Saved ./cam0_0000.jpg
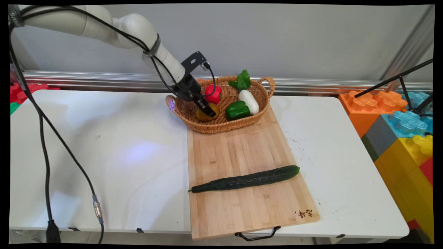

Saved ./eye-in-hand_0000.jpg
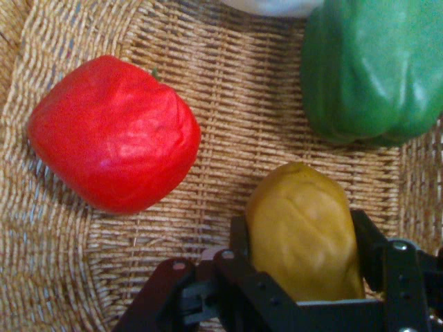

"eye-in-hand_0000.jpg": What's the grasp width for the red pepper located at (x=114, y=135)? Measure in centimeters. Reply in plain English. Looks like 7.2 centimetres.
